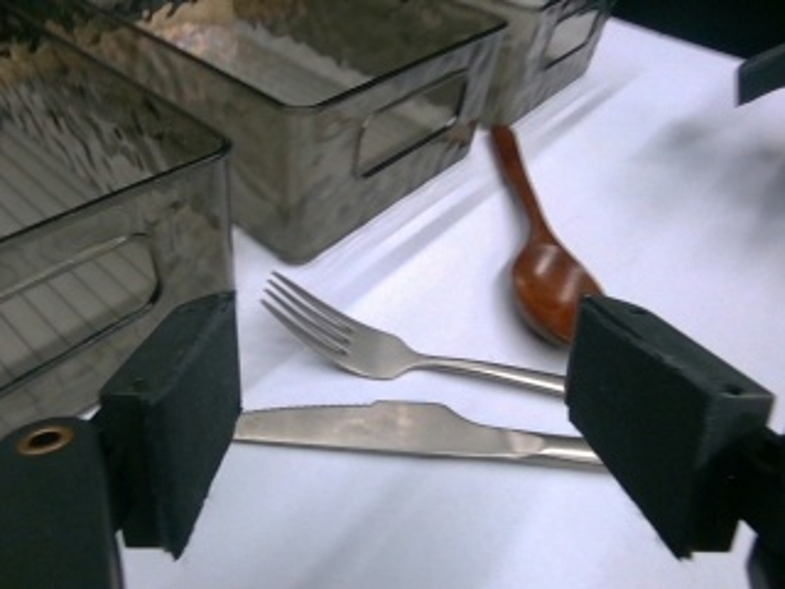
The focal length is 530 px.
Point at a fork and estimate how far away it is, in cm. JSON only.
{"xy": [366, 349], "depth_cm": 21.2}
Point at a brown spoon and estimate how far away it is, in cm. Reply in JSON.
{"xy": [555, 281], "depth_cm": 22.9}
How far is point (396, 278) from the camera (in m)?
0.244
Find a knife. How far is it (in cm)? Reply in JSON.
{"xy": [405, 428], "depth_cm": 18.9}
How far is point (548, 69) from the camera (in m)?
0.347
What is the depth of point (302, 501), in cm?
17.1
